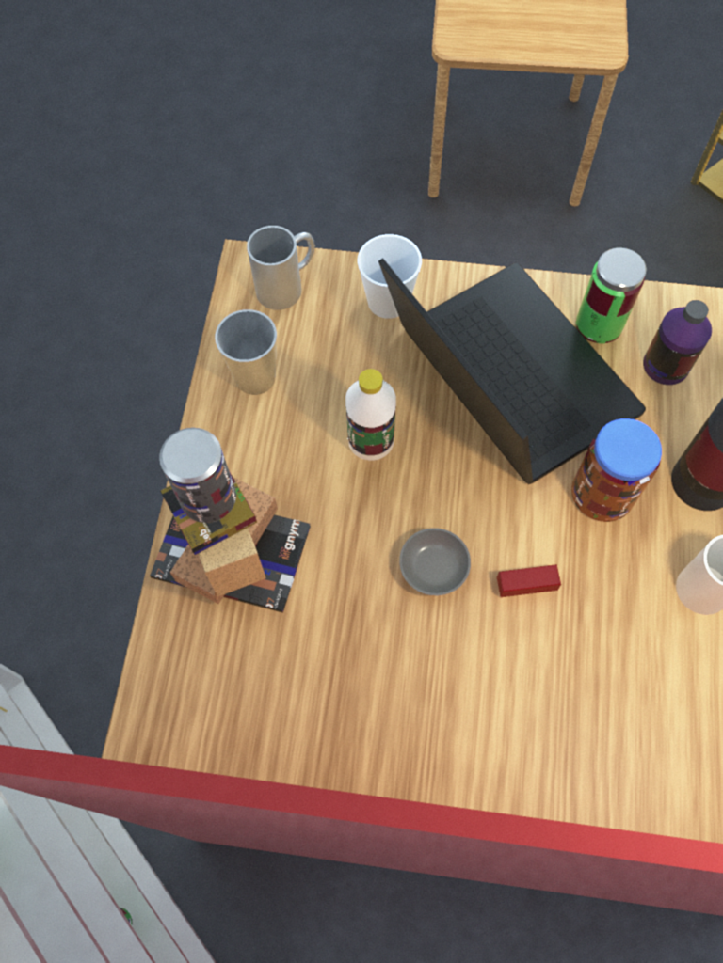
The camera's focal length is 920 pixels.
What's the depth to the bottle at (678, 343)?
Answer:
approx. 1.24 m
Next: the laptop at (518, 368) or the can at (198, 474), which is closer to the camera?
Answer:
the can
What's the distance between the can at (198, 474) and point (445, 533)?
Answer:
approx. 0.39 m
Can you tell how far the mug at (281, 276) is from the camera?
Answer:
approx. 1.32 m
